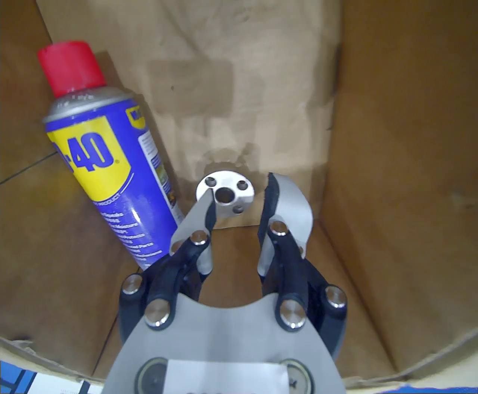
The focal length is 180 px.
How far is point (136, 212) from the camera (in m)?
0.141
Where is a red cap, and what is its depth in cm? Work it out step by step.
Pixel: (71, 67)
Endpoints: (45, 76), (95, 59)
Span in the image = √((95 - 45)² + (76 - 59)²) = 53 px
Actual span ≈ 3.1 cm
Distance from the camera = focal length × actual span / span in the image = 180 × 3.1 / 53 = 10.5 cm
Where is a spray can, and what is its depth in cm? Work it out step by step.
Pixel: (112, 175)
Endpoints: (73, 173), (146, 123)
Span in the image = √((146 - 73)² + (173 - 123)²) = 88 px
Actual span ≈ 6.1 cm
Distance from the camera = focal length × actual span / span in the image = 180 × 6.1 / 88 = 12.5 cm
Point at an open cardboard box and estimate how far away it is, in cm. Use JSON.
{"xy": [392, 149], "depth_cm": 9.2}
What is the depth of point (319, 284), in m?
0.073
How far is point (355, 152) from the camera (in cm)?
12.7
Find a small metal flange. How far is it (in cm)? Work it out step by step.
Pixel: (224, 180)
Endpoints: (205, 176), (247, 208)
Span in the image = √((247 - 205)² + (208 - 176)²) = 53 px
Actual span ≈ 5.4 cm
Distance from the camera = focal length × actual span / span in the image = 180 × 5.4 / 53 = 18.3 cm
